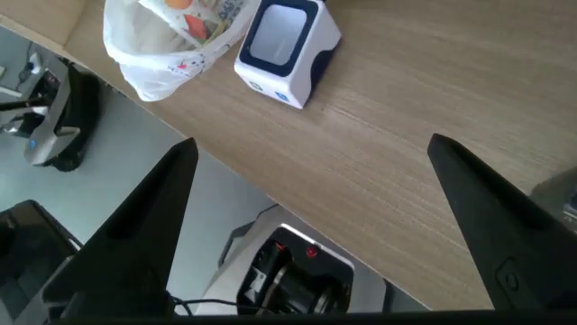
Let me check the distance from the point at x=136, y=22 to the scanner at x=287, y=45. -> approximately 299 millimeters
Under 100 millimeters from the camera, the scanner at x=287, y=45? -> no
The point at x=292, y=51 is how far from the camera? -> approximately 330 millimeters
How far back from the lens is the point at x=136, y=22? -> approximately 476 millimeters
